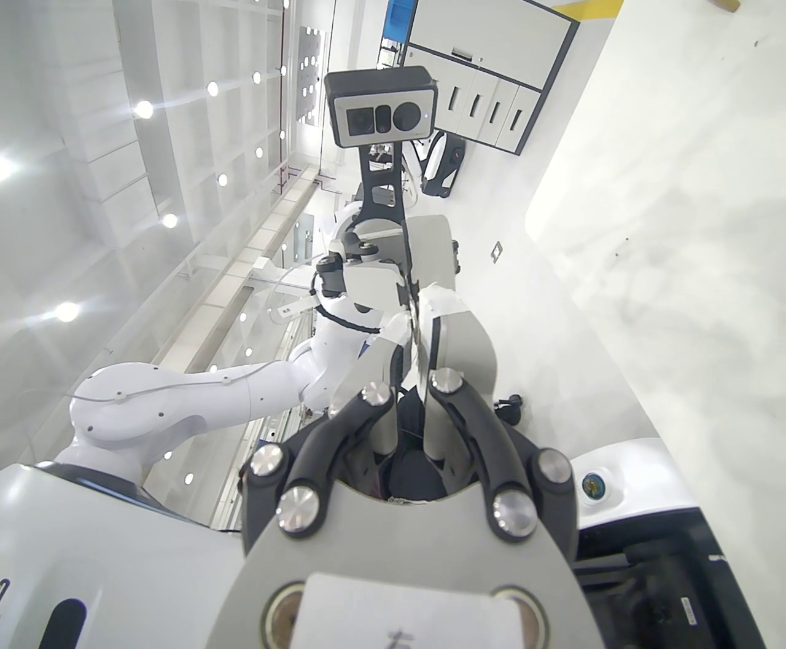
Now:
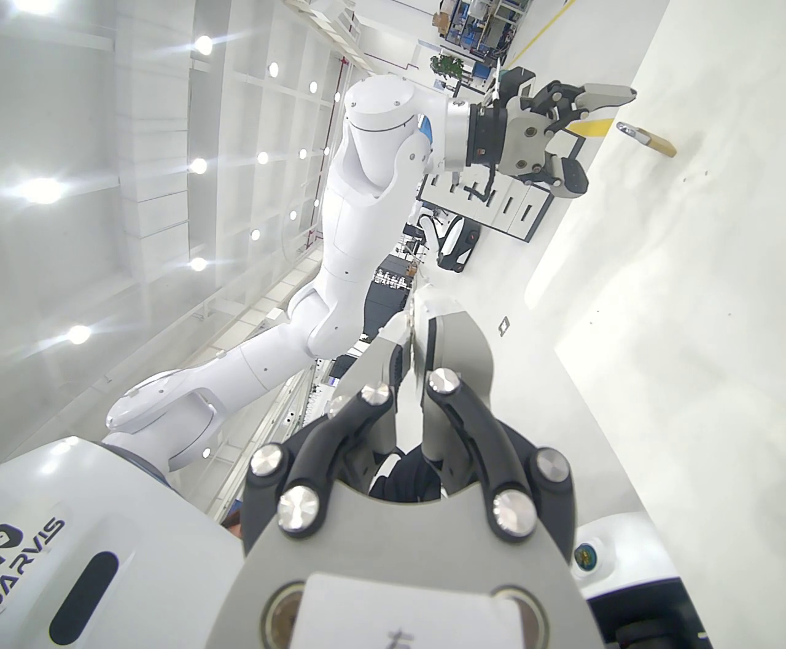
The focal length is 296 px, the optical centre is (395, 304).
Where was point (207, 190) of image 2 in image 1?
[160, 137]
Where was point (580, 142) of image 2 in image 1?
[574, 28]
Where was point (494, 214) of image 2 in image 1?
[479, 124]
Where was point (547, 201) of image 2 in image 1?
[538, 104]
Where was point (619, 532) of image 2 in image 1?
[629, 460]
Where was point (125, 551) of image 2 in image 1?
[90, 592]
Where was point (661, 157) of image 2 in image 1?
[713, 16]
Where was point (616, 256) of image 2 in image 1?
[655, 159]
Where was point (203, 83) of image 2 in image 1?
[130, 11]
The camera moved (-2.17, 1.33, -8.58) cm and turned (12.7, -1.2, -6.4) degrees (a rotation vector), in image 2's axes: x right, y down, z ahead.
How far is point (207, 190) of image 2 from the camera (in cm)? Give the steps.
Same point in image 1: (160, 137)
Lens distortion: too large to triangulate
Estimated depth ≈ 367.8 cm
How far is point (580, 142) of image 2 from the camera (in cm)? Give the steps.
Same point in image 1: (574, 28)
Lens distortion: too large to triangulate
Estimated depth ≈ 167.8 cm
